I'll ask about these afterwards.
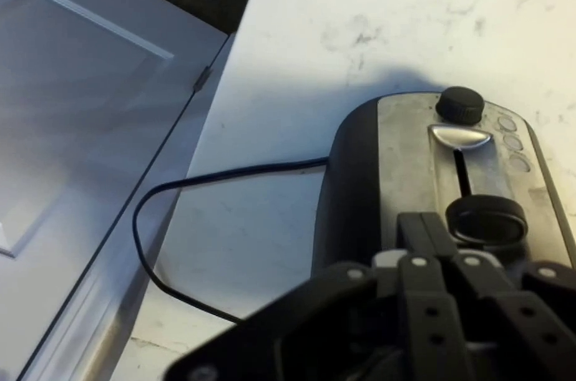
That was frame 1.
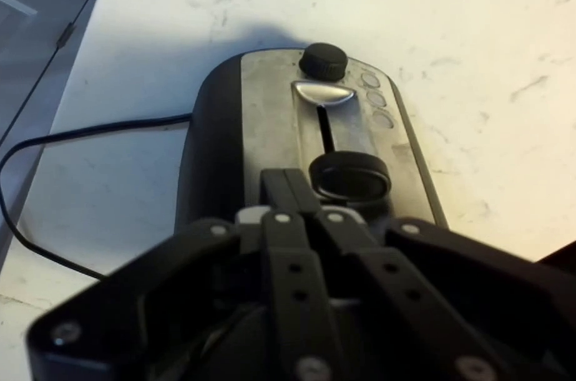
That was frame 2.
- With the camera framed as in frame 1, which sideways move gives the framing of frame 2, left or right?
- right
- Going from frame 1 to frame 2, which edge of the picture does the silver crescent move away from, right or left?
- right
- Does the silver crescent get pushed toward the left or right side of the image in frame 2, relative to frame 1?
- left
